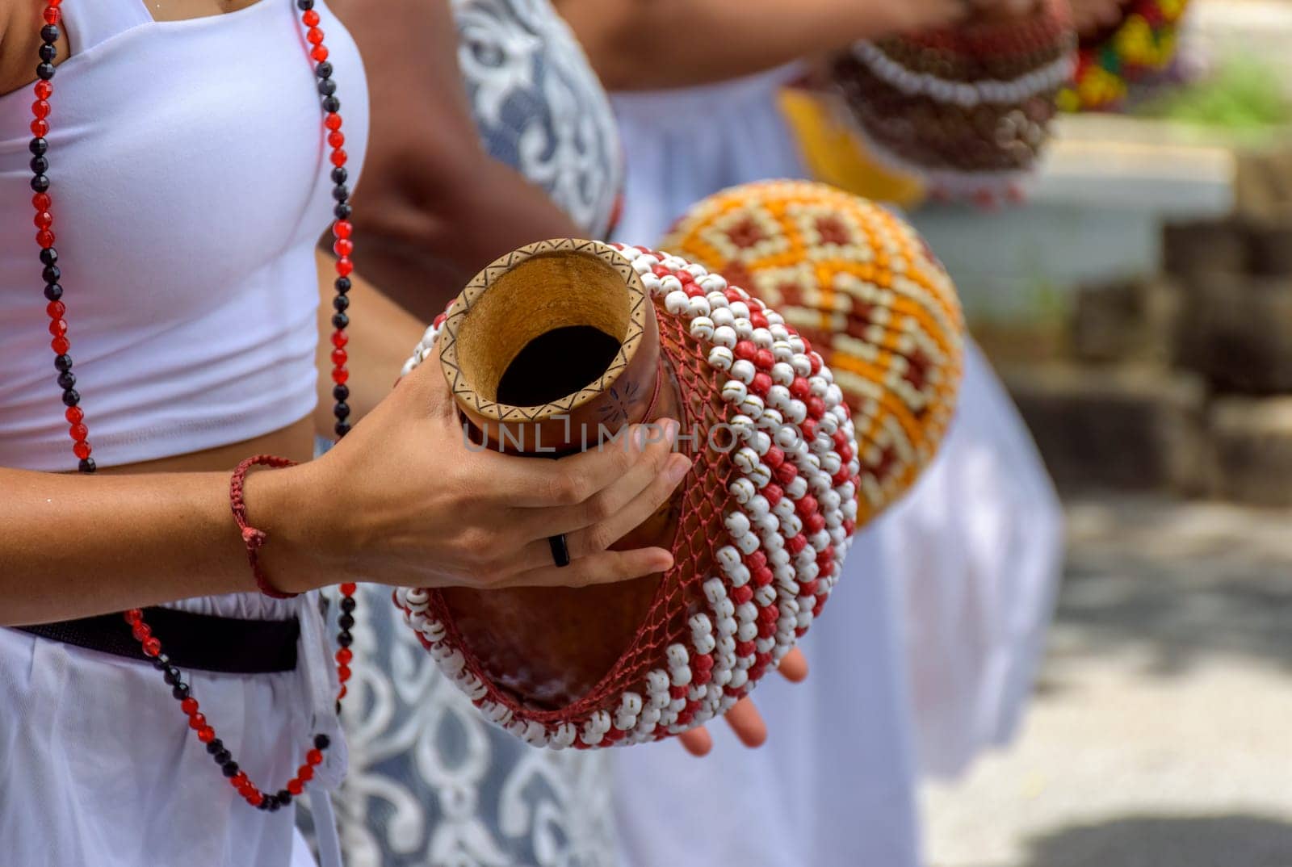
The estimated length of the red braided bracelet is 6 centimeters.
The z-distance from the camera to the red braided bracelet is 119 centimeters.
